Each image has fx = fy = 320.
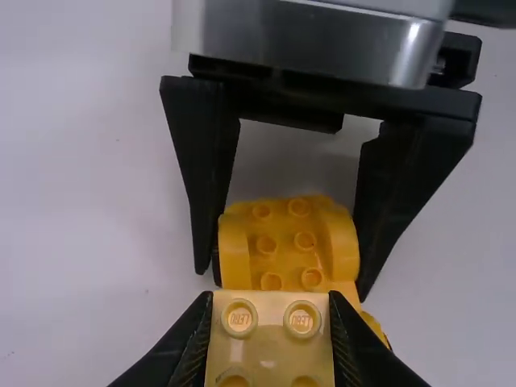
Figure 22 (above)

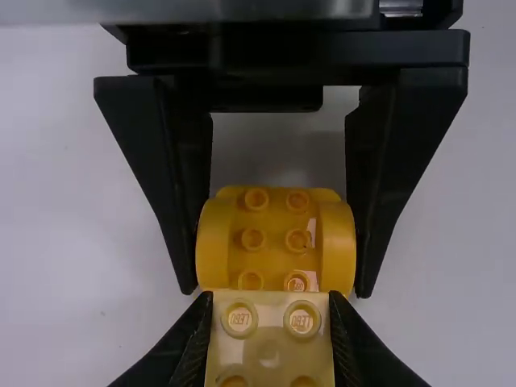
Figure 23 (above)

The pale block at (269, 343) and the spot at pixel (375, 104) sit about 7.7 centimetres from each other.
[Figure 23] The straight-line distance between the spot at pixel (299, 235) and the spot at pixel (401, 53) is 6.0 centimetres.
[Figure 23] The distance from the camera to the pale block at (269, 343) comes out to 8.5 centimetres.
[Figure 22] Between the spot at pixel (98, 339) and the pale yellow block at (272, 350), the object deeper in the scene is the spot at pixel (98, 339).
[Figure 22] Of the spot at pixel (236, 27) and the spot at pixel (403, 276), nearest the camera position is the spot at pixel (236, 27).
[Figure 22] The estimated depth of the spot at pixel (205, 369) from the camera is 8.2 centimetres.
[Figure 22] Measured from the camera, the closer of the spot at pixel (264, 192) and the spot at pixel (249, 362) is the spot at pixel (249, 362).
